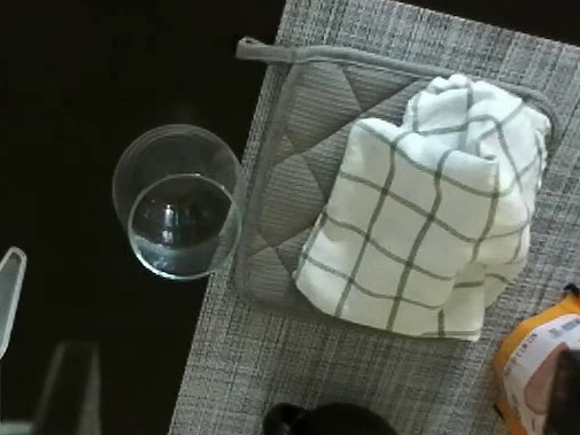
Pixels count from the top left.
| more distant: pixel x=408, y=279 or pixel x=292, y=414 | Pixel x=292, y=414 |
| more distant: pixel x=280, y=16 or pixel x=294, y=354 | Pixel x=294, y=354 |
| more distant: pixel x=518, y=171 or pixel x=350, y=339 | Pixel x=350, y=339 |
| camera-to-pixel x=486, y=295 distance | 62.7 centimetres |
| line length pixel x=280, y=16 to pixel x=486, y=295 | 24.4 centimetres |
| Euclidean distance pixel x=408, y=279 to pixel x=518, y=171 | 9.9 centimetres |
